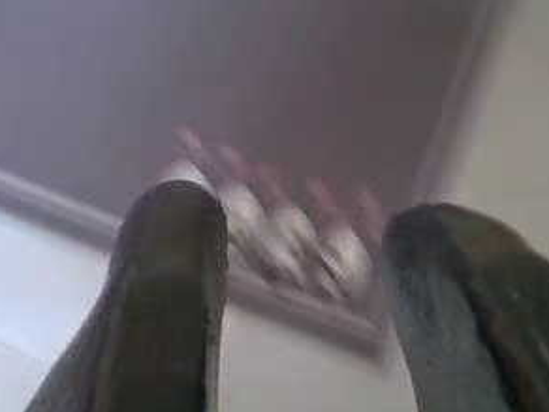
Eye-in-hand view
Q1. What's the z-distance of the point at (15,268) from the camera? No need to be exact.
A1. That's 62 cm.

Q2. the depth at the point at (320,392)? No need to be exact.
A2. Depth: 65 cm.

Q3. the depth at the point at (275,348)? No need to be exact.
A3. Estimated at 64 cm.

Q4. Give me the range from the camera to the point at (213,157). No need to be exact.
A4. The camera is 65 cm from the point at (213,157).

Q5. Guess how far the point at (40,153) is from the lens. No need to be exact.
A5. 64 cm from the camera.

